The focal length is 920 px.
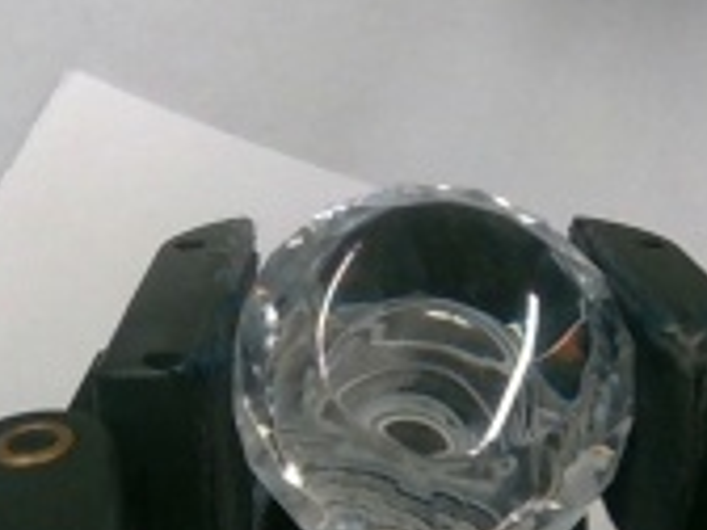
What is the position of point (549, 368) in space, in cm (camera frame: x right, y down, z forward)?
(2.0, 1.1, 9.4)

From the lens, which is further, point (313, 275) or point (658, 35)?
point (658, 35)

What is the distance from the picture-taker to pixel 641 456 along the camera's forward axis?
89 mm

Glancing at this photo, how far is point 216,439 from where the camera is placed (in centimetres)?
8.3

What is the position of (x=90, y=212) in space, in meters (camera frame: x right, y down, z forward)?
(-0.044, -0.008, 0.154)

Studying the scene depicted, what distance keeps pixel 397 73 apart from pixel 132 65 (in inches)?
1.89

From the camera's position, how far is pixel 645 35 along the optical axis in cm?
18.0

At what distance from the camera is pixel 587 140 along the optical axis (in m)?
0.167

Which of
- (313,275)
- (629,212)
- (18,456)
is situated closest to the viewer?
(18,456)

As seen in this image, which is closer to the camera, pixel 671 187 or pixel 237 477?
pixel 237 477

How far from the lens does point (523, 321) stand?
3.80 inches

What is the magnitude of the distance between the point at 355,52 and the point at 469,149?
2.9 cm

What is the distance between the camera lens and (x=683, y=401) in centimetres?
8.0

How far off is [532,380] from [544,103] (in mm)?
89

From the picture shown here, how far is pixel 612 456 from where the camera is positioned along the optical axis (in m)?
0.087

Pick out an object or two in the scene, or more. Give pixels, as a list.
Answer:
- crystal [431,384]

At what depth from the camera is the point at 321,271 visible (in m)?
0.099

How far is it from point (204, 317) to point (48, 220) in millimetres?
76
